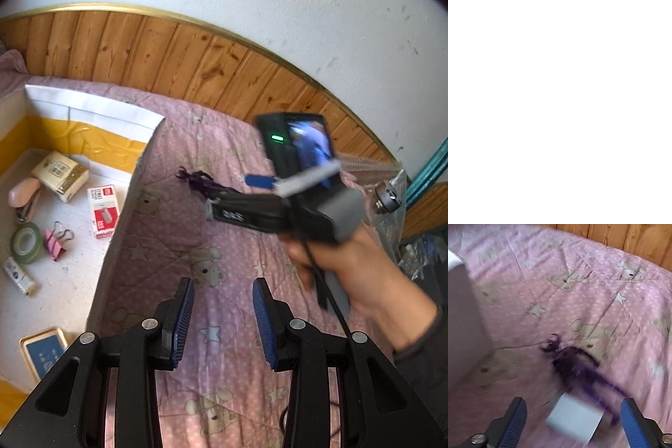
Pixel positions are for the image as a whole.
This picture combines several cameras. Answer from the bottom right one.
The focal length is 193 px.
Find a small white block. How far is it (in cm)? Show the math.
Position in the image: (573, 417)
Edge pixels: (552, 408), (596, 429)
Span in pixels = √((596 − 552)² + (429 − 408)²) = 49 px
Actual span ≈ 4.6 cm
Depth = focal length × actual span / span in pixels = 193 × 4.6 / 49 = 18.1 cm
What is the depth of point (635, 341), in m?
0.26
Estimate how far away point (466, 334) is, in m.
0.16
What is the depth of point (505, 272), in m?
0.32
